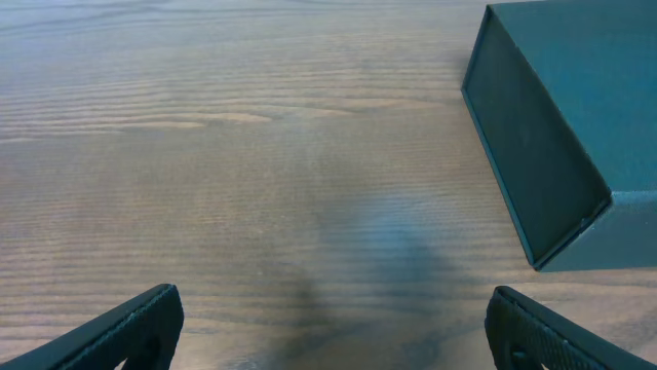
What distance is there between the spot at (619, 102) and the container at (575, 134)? Reply in plain English. The distance separating the spot at (619, 102) and the container at (575, 134) is roughly 4.0 centimetres.
Of the spot at (143, 331) and the container at (575, 134), which sits deeper in the scene? Reply in plain English. Looking at the spot at (143, 331) and the container at (575, 134), the one further back is the container at (575, 134).
Is the spot at (49, 27) more remote from the camera than the spot at (438, 297)? Yes
Camera distance of the spot at (619, 102)? Reply in plain English. Looking through the camera, the spot at (619, 102) is about 17.8 centimetres away.
I'd like the distance from the camera to the spot at (614, 88). Reply in plain English. The range from the camera to the spot at (614, 88) is 18.4 centimetres.
Is the spot at (152, 101) in front of the spot at (581, 94), as seen from the camera? No
how far the spot at (438, 297) from the spot at (49, 27)
Reply in plain English. The distance of the spot at (438, 297) from the spot at (49, 27) is about 56.6 centimetres.
